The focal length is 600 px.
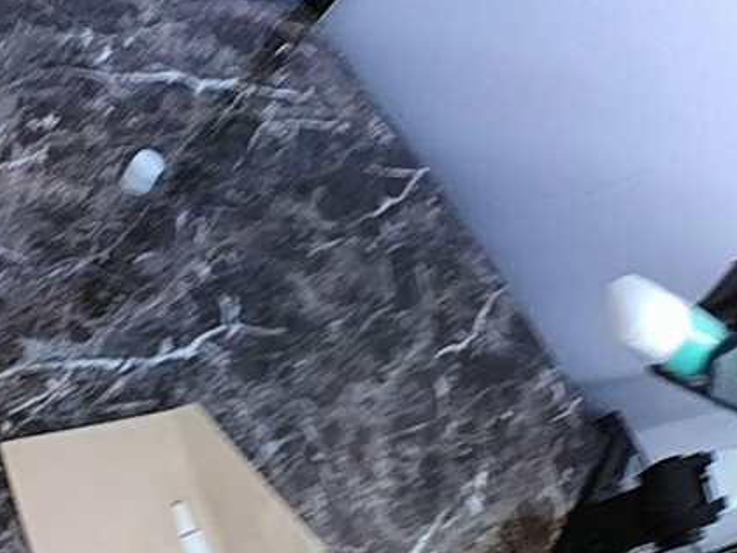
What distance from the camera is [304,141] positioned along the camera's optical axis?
0.601 metres

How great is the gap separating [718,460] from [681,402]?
0.768ft

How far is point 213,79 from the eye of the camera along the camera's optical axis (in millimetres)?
554

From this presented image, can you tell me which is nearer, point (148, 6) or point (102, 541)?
point (102, 541)

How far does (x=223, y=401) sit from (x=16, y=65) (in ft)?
1.003

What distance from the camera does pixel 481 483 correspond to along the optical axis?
51.0 cm

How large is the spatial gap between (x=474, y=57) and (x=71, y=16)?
500 mm

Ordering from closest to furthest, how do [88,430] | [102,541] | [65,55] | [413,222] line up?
[102,541]
[88,430]
[65,55]
[413,222]

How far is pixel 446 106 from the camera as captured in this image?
2.588 ft

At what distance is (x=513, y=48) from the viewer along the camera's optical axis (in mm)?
717

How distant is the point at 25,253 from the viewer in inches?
13.23

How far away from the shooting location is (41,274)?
1.106ft

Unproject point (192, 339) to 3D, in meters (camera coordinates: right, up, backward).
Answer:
(-0.119, -0.042, -0.393)

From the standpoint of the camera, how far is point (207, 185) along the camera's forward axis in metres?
0.477

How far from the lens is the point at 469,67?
75.6 cm

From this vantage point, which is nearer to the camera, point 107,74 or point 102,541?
point 102,541

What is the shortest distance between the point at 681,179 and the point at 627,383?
27.7cm

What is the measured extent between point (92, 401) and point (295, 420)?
0.147 m

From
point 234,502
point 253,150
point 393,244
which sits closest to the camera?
point 234,502

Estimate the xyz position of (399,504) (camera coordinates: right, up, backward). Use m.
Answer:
(0.024, -0.173, -0.436)

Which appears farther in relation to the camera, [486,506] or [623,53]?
[623,53]

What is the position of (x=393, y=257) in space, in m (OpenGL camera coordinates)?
(0.025, 0.019, -0.598)

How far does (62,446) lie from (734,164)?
2.313 ft
